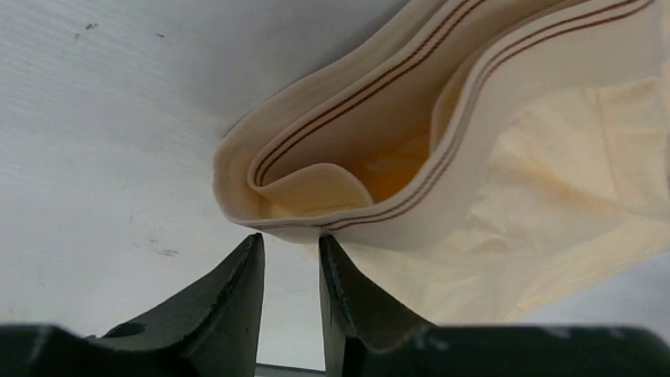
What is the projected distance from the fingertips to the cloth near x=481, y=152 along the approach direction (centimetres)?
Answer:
1.6cm.
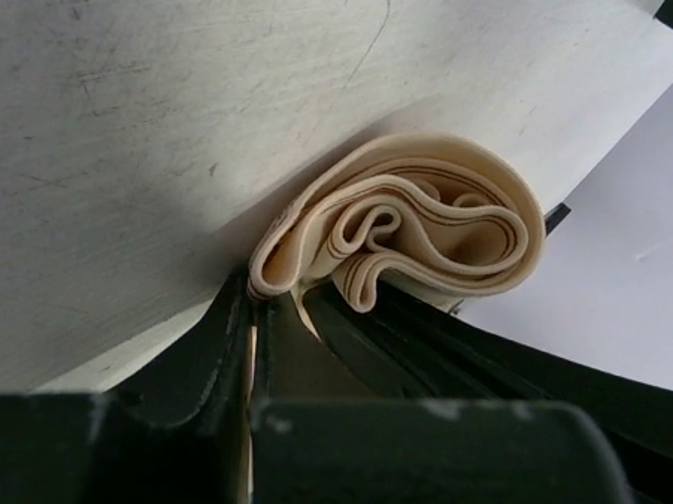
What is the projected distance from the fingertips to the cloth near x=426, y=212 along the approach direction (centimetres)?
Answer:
1.1cm.
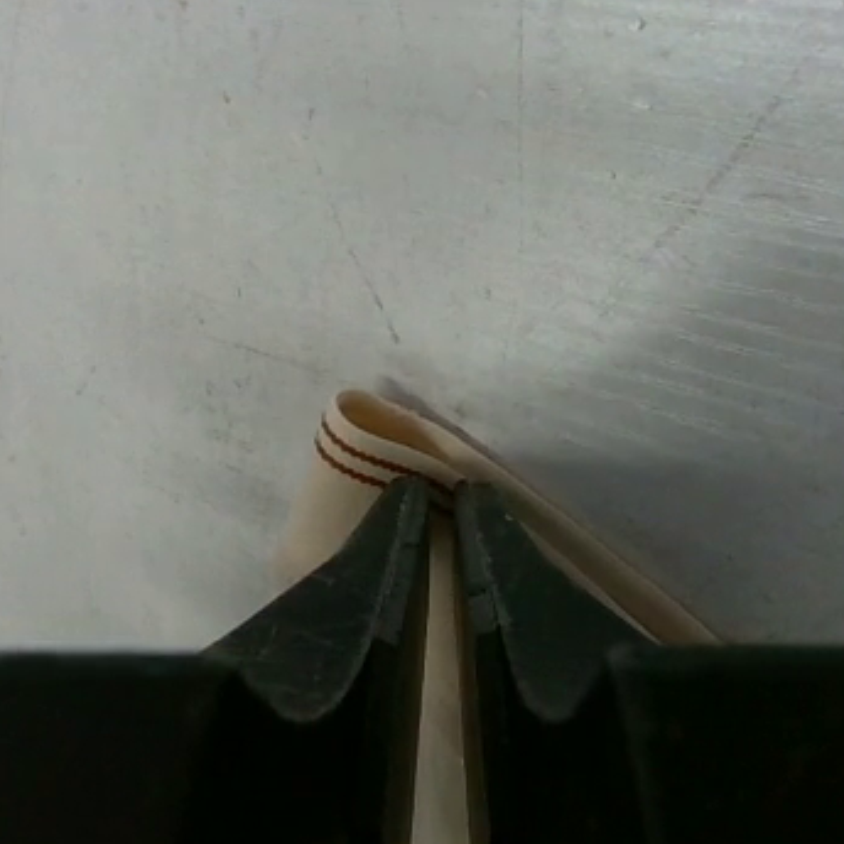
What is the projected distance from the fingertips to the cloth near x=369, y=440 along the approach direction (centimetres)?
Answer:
0.7cm.
